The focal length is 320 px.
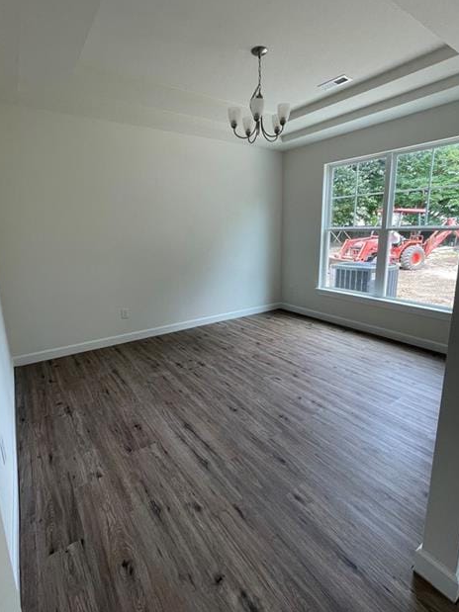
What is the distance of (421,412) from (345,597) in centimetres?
160

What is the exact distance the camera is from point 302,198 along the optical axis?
480 cm

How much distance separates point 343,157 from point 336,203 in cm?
60

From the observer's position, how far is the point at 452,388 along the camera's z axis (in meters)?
1.17

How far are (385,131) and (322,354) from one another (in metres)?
2.73

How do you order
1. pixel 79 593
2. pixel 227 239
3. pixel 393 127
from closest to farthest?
pixel 79 593
pixel 393 127
pixel 227 239

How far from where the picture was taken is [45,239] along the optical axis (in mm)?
3321

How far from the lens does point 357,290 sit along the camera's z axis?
14.4 feet

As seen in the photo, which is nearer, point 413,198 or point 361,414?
point 361,414

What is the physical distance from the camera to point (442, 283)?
11.7 ft

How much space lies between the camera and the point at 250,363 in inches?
132

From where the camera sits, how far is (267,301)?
537cm

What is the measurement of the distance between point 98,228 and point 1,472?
278 cm

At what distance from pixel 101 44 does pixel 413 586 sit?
140 inches

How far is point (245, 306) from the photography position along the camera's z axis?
5.11 meters

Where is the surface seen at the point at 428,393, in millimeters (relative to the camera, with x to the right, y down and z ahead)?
(1684, 738, 2720)

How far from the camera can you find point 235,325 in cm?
461

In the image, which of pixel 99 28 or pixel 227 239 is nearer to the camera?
pixel 99 28

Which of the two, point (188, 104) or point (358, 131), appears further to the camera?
point (358, 131)

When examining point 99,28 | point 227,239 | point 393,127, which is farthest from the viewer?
point 227,239

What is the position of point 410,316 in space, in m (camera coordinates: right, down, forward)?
(2.13, 0.12, 3.77)

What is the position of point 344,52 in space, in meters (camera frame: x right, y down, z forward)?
(0.89, -1.96, 2.40)

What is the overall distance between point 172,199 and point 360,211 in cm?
248
